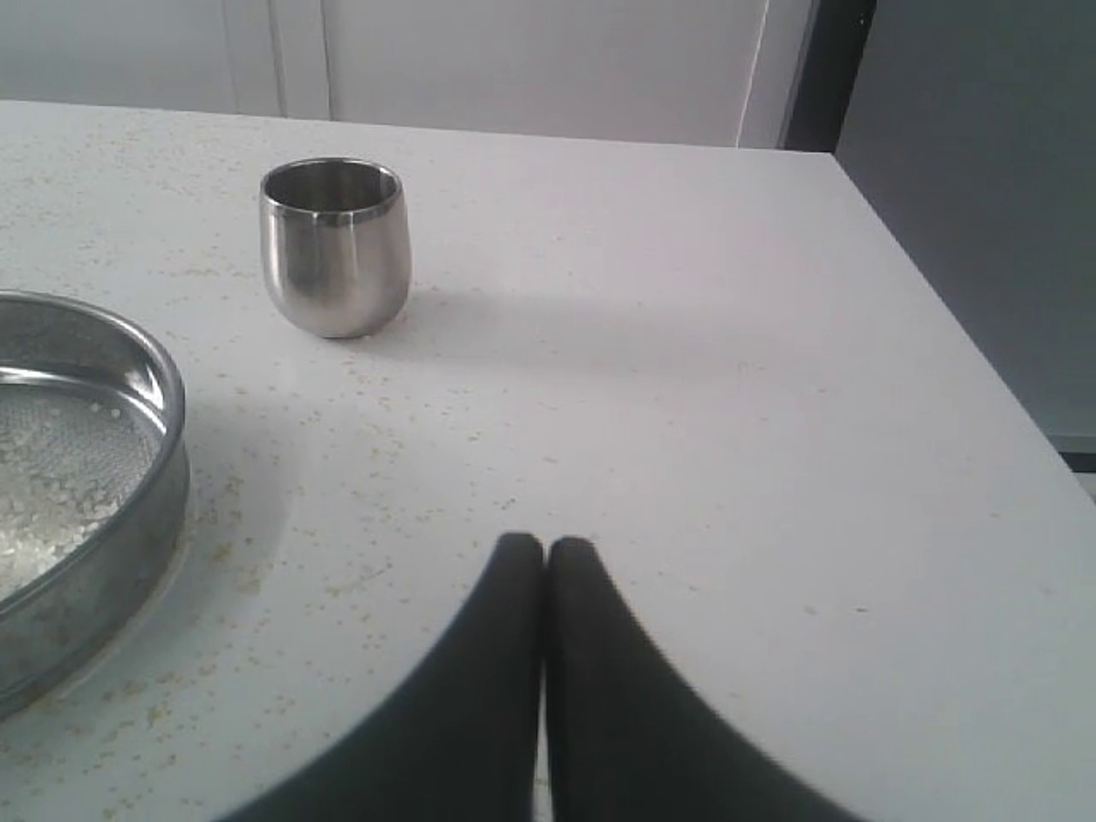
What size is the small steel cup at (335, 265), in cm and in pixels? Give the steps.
Physical size ≈ 9.7 cm
Edge pixels: (335, 158), (335, 336)
Apparent size = 336 - 158 = 178 px
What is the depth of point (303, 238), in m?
0.41
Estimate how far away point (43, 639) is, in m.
0.26
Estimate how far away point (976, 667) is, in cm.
30.4
